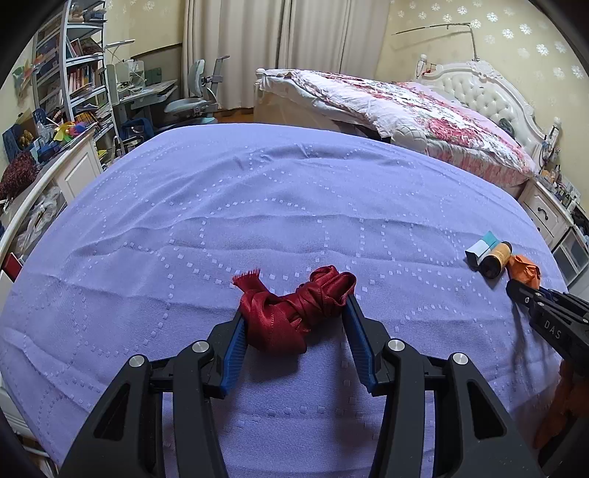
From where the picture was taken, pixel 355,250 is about 7 inches away.
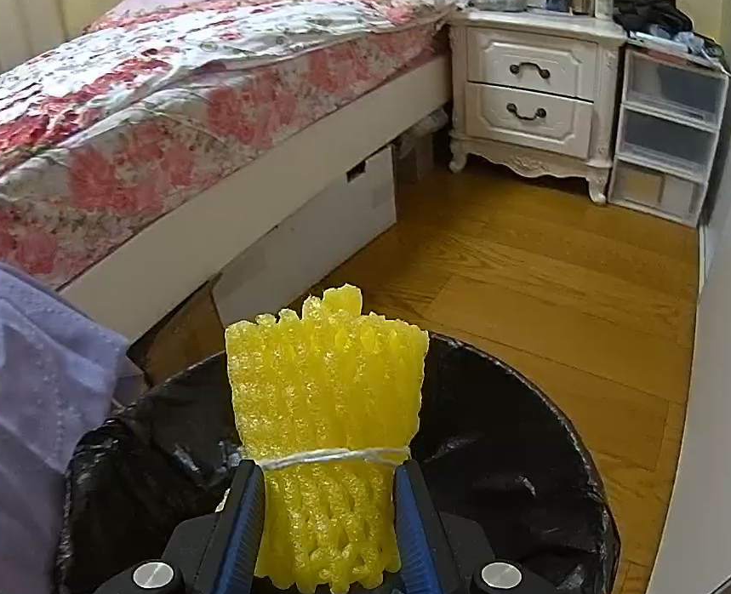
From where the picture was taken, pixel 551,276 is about 50 inches away.
